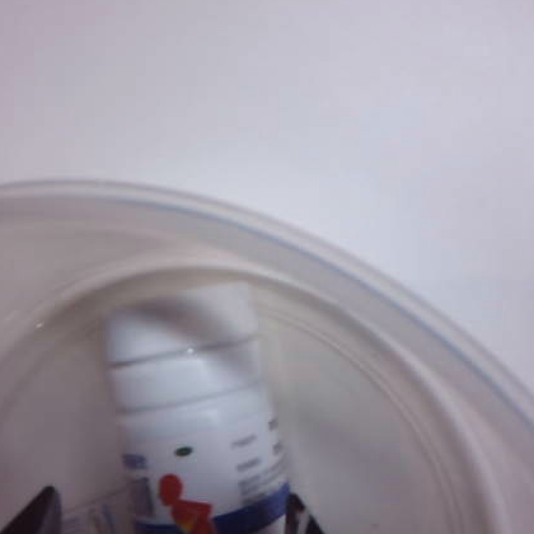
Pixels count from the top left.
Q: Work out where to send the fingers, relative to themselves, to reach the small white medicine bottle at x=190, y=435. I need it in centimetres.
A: Right 0.3 centimetres, up 0.4 centimetres, forward 0.9 centimetres
